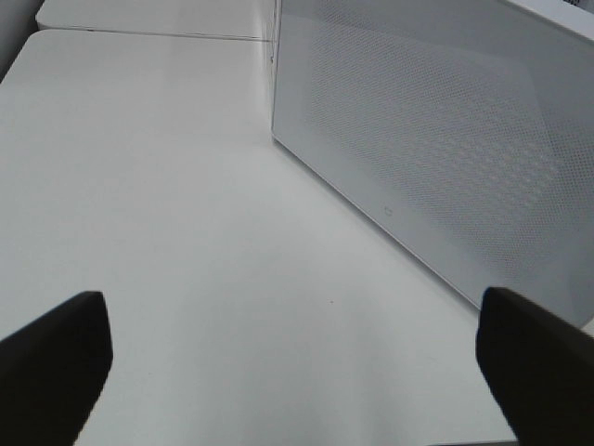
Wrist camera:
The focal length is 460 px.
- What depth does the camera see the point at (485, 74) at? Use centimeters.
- About 30.1 centimeters.
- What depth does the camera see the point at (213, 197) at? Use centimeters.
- About 48.0 centimeters.
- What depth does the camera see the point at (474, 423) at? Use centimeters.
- About 34.5 centimeters.
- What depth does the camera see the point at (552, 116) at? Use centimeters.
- About 27.9 centimeters.
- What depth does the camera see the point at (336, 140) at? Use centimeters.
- About 45.3 centimeters.
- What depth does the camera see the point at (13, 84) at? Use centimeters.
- About 58.7 centimeters.
